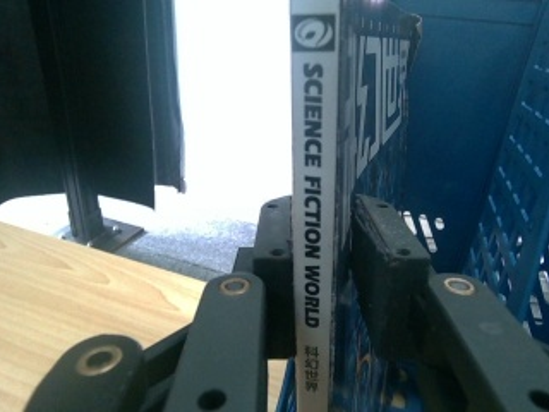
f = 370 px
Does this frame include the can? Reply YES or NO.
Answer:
NO
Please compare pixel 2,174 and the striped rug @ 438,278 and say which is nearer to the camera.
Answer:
I can't see the striped rug here.
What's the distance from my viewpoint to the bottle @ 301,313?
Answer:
I don't see a bottle.
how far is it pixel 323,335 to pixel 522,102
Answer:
~0.181 meters
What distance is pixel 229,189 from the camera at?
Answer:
~1.902 meters
